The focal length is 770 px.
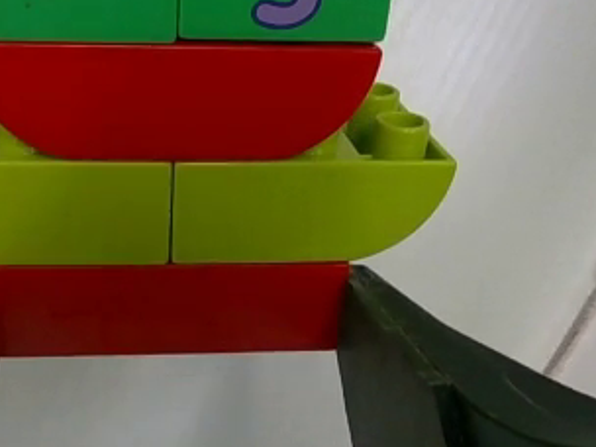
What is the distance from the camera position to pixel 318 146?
125 millimetres

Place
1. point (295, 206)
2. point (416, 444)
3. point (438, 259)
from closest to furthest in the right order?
point (416, 444), point (295, 206), point (438, 259)

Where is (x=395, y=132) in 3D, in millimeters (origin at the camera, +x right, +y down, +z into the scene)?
(15, -15, 127)

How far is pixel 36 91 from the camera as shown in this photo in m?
0.107

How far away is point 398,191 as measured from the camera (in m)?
0.127

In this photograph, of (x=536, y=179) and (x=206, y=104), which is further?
(x=536, y=179)

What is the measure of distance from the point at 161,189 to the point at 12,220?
24 millimetres

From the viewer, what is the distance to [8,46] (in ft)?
0.337

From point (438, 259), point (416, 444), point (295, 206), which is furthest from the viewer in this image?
point (438, 259)

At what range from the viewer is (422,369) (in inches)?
3.77

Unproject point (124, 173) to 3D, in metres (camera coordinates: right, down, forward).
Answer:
(-0.027, -0.008, 0.116)

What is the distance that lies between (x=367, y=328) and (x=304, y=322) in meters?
0.018

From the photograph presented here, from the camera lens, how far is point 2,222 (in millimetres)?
116

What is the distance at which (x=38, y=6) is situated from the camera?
0.332 feet

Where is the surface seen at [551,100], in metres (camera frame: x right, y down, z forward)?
(0.076, -0.038, 0.242)

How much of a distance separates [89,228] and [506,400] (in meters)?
0.067

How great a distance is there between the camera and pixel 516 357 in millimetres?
255

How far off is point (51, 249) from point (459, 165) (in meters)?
0.151

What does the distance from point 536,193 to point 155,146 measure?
16.2cm

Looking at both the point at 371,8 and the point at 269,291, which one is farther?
the point at 269,291

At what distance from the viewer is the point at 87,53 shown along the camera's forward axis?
105mm

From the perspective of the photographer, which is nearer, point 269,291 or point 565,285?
point 269,291
